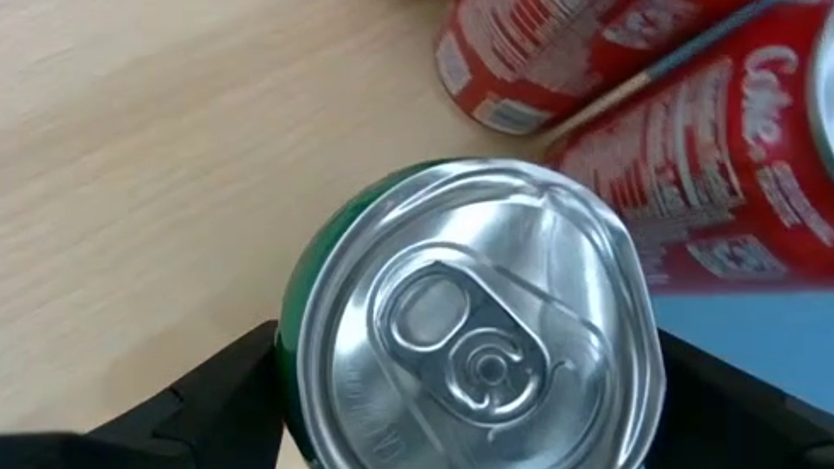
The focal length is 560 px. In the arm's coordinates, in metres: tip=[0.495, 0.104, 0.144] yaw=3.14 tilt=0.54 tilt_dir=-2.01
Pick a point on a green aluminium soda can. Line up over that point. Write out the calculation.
Green aluminium soda can: at (466, 340)
Going straight down, the gripper lands at: (463, 350)
Error right in the image ≈ -0.011 m
Error up in the image ≈ 0.003 m
Image right, in the arm's axes = (cos(yaw), sin(yaw)) = (cos(3.14), sin(3.14)) = (-1.000, 0.002)
Image up, in the arm's axes = (-sin(yaw), cos(yaw)) = (-0.002, -1.000)
Move = error right × image right + error up × image up = -0.011 × (-1.000, 0.002) + 0.003 × (-0.002, -1.000) = (0.011, -0.003) m
Target = tip + move = (0.495, 0.104) + (0.011, -0.003) = (0.506, 0.101) m
Distance to move = √(0.011² + (-0.003)²) = 0.011 m
Lined up to begin with (within 0.02 m)? 0.011 < 0.02, so yes
